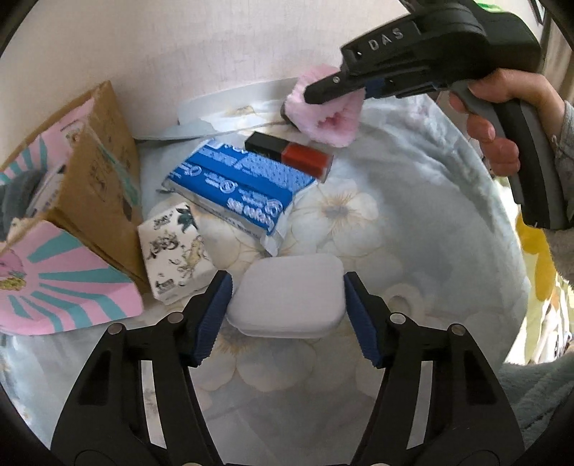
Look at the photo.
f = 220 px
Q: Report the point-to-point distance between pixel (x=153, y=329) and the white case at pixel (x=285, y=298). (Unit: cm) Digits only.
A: 6.4
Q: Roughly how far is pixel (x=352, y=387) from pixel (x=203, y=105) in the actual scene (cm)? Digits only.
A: 32.4
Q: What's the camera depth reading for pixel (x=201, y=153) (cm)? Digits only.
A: 18.6
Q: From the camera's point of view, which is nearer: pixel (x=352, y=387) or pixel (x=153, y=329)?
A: pixel (x=153, y=329)
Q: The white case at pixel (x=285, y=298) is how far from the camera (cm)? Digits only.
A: 10.7
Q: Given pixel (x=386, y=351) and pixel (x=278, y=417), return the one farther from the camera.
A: pixel (x=278, y=417)
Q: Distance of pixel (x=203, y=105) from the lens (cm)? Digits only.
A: 23.0
